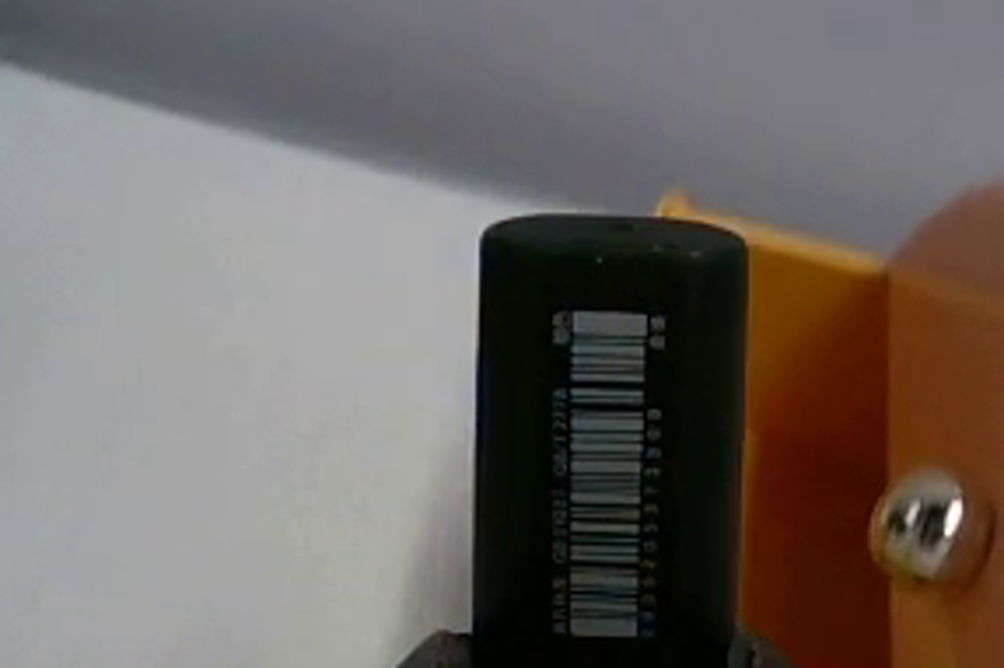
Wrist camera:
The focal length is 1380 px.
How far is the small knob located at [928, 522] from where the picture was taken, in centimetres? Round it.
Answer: Around 25 centimetres.
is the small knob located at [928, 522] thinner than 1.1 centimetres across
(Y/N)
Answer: N
